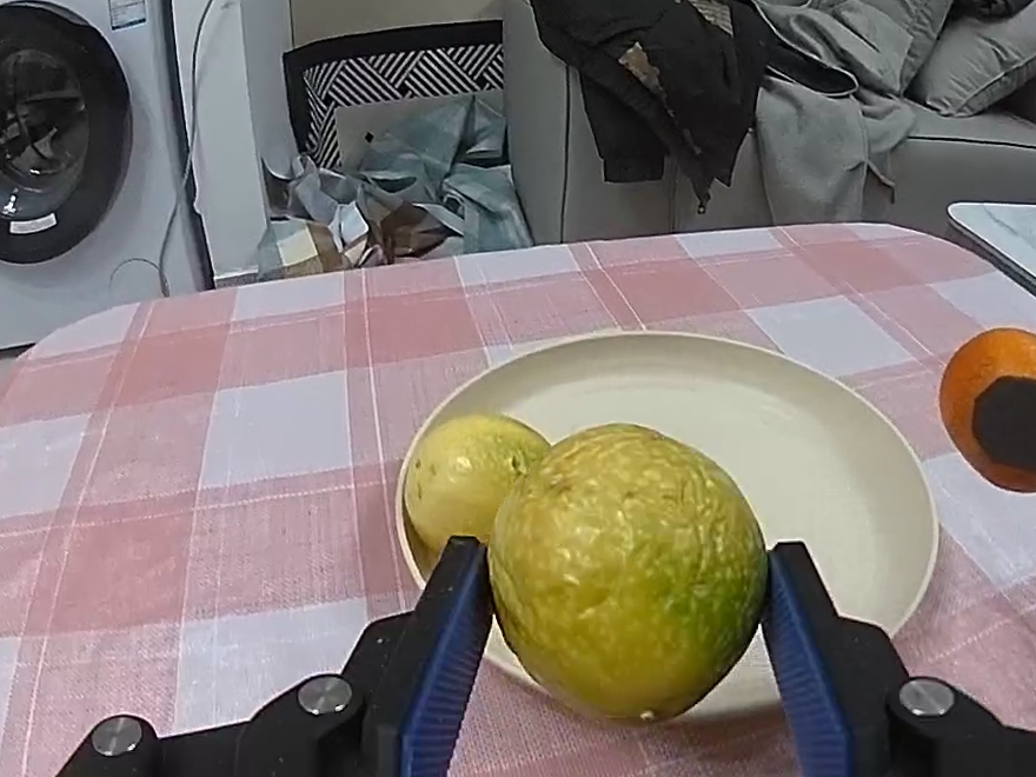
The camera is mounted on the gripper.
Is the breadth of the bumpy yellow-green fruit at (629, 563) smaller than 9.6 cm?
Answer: Yes.
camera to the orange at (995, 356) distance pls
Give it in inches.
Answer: I'd estimate 6.0 in.
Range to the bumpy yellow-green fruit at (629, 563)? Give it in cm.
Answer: About 9.8 cm.
